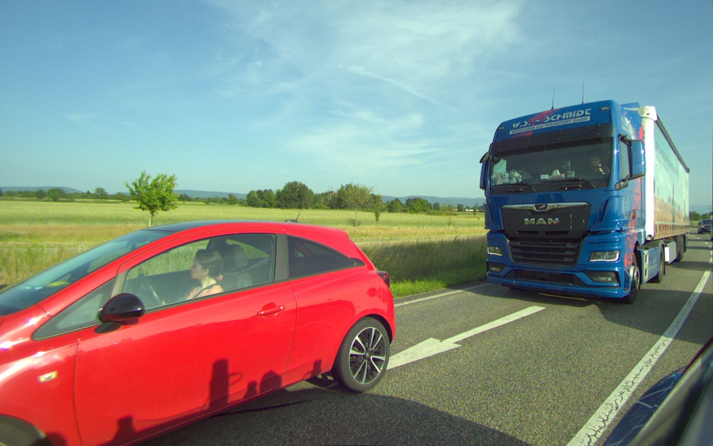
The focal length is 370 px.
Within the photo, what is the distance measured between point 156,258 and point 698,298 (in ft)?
31.0

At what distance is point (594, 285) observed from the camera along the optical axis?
6.34m

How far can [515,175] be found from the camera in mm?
7411

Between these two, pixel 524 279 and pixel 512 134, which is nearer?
pixel 524 279

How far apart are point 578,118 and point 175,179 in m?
24.9

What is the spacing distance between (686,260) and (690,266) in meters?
2.18

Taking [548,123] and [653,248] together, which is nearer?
[548,123]

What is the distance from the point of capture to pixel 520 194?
23.8 ft

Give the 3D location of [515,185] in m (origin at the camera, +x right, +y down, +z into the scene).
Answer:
(3.27, -0.64, 7.36)

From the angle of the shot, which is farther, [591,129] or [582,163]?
[582,163]

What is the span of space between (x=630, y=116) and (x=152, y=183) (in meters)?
25.6

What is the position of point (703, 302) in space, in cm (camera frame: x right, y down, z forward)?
(651, 149, 682)

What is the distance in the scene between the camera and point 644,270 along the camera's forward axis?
6.99 m

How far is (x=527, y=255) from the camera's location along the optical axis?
7075mm

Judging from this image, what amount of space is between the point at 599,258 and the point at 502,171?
2.40 meters

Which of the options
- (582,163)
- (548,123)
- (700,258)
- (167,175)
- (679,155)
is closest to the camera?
(548,123)

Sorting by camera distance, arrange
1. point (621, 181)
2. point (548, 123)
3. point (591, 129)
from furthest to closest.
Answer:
1. point (548, 123)
2. point (591, 129)
3. point (621, 181)

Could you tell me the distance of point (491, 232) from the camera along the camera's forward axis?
7.74 metres

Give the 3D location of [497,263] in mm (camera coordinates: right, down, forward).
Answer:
(2983, 882, 7561)

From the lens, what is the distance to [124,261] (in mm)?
2132

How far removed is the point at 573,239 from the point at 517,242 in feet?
3.17

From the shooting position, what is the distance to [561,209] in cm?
670

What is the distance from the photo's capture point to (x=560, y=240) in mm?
6759
